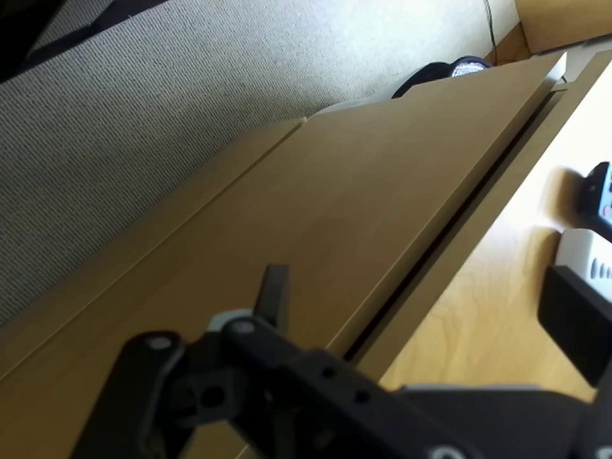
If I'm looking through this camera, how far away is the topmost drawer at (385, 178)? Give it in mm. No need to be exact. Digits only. 452
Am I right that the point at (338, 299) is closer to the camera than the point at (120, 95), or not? yes
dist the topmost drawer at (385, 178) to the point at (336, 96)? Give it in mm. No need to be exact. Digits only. 771
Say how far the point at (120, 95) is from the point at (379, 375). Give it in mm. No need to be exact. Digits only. 787
